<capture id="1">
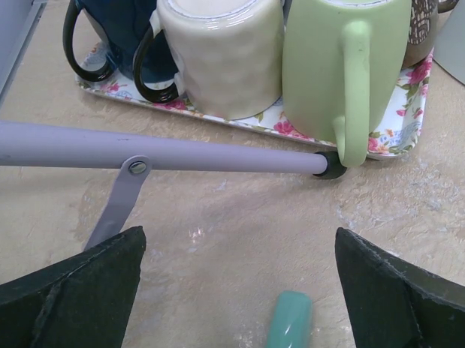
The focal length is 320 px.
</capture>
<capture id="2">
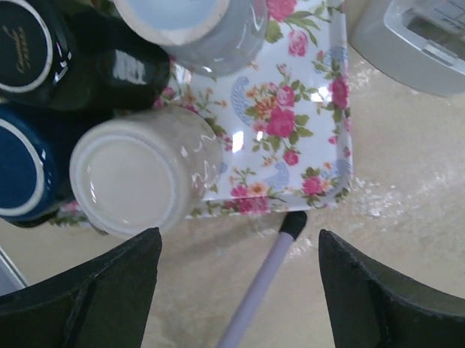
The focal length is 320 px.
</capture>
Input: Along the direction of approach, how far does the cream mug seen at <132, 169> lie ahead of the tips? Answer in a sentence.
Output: The axial distance from the jaws to the cream mug seen at <132, 169> is 62mm.
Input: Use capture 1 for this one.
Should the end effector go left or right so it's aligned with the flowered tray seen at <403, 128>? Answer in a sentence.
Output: In the photo, the flowered tray seen at <403, 128> is found to the right of the gripper.
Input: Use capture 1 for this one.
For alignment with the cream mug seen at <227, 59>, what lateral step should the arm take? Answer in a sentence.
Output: Taken left-right from the claw, the cream mug seen at <227, 59> is located 11mm to the left.
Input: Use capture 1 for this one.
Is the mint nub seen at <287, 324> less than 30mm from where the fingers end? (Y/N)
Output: N
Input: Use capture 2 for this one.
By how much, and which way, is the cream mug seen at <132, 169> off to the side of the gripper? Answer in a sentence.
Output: The left-right offset of the cream mug seen at <132, 169> with respect to the end effector is 71mm to the left.
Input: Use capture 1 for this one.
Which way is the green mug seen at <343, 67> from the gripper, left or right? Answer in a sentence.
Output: Horizontally, the green mug seen at <343, 67> is offset from the gripper to the right.
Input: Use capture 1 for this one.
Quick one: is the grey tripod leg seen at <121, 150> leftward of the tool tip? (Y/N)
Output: Y
